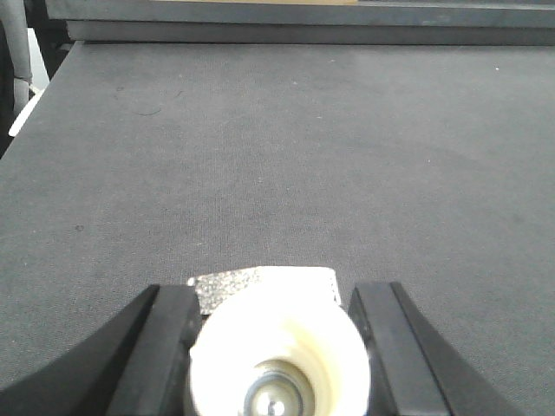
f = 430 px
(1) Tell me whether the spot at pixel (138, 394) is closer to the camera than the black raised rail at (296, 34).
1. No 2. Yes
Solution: 2
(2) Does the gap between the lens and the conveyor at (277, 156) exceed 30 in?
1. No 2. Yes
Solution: 1
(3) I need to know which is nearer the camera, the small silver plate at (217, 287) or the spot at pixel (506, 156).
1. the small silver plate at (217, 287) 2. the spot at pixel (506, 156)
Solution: 1
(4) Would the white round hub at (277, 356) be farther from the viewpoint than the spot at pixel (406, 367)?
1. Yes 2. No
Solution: 1
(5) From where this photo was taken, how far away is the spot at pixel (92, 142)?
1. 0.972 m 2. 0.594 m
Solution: 2
